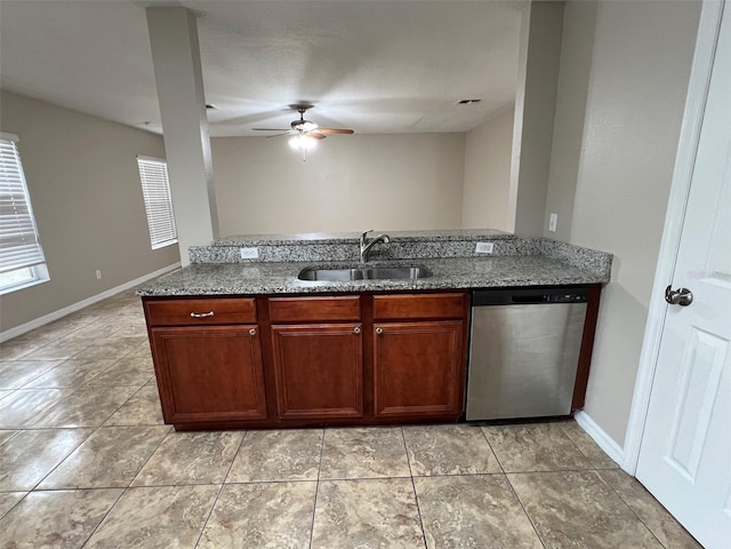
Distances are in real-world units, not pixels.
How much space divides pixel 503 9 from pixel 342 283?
6.28ft

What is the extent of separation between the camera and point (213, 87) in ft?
11.0

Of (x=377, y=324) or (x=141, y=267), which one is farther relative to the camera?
(x=141, y=267)

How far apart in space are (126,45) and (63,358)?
2.54 metres

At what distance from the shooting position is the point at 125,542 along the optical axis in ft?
4.44

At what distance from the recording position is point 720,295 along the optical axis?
3.88 feet

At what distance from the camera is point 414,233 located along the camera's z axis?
2.52 meters

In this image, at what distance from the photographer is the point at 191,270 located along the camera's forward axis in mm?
2080

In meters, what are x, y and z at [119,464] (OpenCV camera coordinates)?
(-1.25, 0.97, 1.74)

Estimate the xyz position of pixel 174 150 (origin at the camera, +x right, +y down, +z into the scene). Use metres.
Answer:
(-1.17, -0.76, 2.08)

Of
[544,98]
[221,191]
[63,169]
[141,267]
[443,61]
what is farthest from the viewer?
[221,191]

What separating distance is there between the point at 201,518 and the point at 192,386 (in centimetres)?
64

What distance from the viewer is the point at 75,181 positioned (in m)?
4.13

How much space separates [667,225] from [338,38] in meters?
2.28

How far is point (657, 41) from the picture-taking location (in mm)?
1384

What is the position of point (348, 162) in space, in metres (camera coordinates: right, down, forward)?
(-0.31, -2.08, 6.39)

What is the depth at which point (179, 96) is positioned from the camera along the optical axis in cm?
203

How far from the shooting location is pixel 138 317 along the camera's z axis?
12.7 ft

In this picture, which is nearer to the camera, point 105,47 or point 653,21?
point 653,21

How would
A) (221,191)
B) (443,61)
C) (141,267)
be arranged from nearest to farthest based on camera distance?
(443,61), (141,267), (221,191)

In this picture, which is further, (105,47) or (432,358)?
(105,47)

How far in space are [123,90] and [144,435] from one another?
3.30m

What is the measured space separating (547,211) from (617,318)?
83 cm
